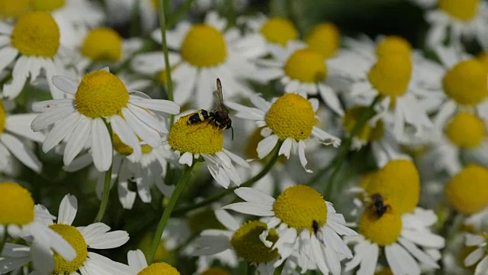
Input: What is the longest measurement of the daisy-like flower near (94, 117)? I need it in inches. Tell me briefly.
Output: Around 0.9 inches long.
Input: distance camera the daisy-like flower near (94, 117)
I need it in inches. Tell me briefly.
Output: 7.9 inches, roughly.
